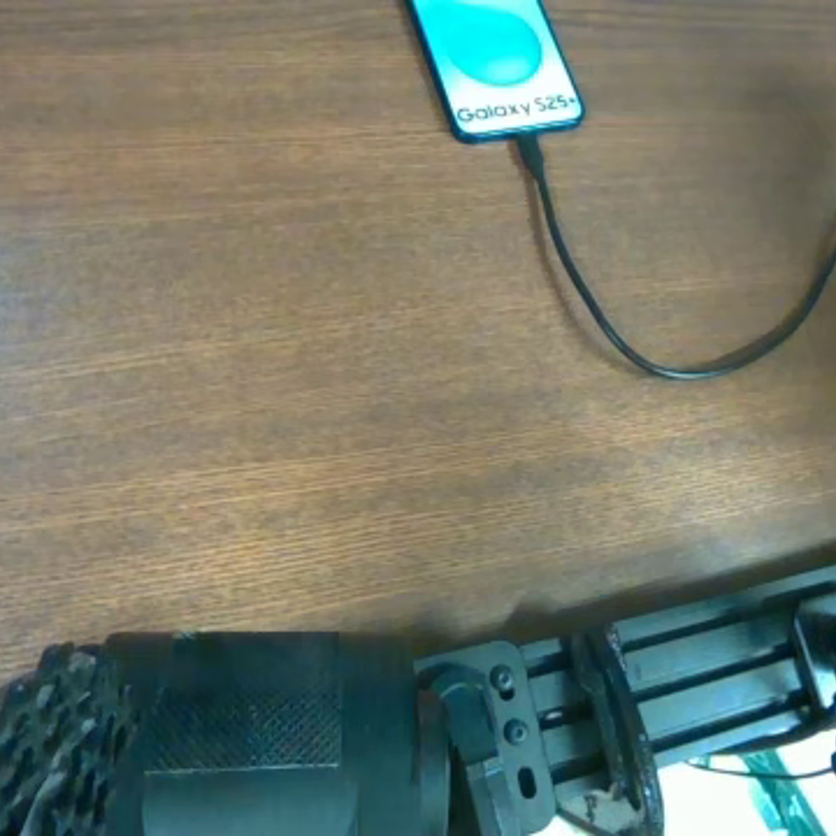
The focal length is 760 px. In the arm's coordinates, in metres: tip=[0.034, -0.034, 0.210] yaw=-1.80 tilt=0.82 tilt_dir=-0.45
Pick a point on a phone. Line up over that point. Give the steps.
Phone: at (505, 84)
Going straight down, the gripper lands at: (357, 682)
Gap right in the image: about 0.059 m
Gap up in the image: about 0.302 m
Image right, in the arm's axes = (cos(yaw), sin(yaw)) = (cos(-1.80), sin(-1.80)) = (-0.227, -0.974)
Image up, in the arm's axes = (-sin(yaw), cos(yaw)) = (0.974, -0.227)
Move = gap right * image right + gap up * image up = 0.059 * (-0.227, -0.974) + 0.302 * (0.974, -0.227) = (0.281, -0.126) m
New position = tip + move = (0.034, -0.034) + (0.281, -0.126) = (0.315, -0.160) m
Distance to move = sqrt(0.281^2 + (-0.126)^2) = 0.308 m
Lined up to begin with (within 0.02 m)? 0.308 >= 0.02, so no
